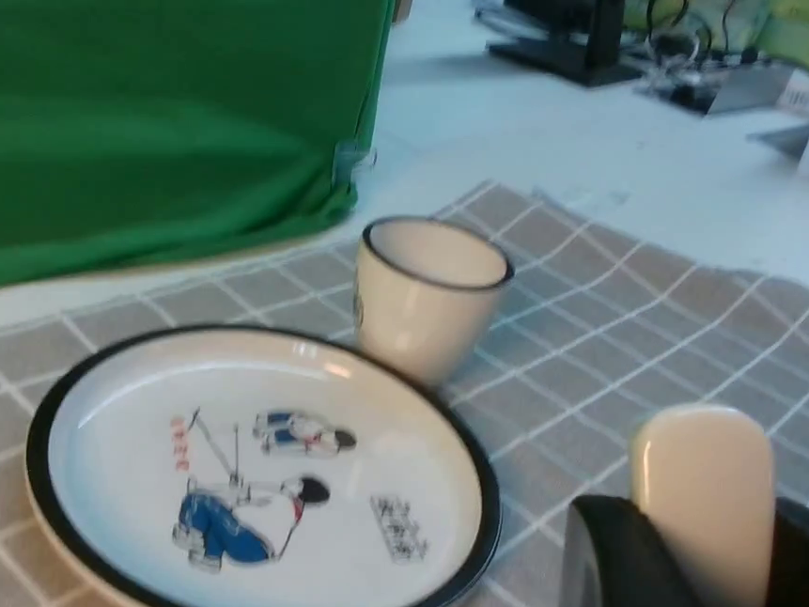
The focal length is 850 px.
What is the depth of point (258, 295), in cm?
47.6
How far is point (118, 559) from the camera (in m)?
0.29
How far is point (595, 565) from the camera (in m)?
0.10
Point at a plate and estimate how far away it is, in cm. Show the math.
Location: (264, 494)
Edges: (26, 457), (499, 524)
Size in the image = √((499 − 26)² + (524 − 457)²) = 478 px
True size ≈ 17.7 cm
Depth = focal length × true size ÷ size in the image = 850 × 17.7 ÷ 478 = 31.5 cm
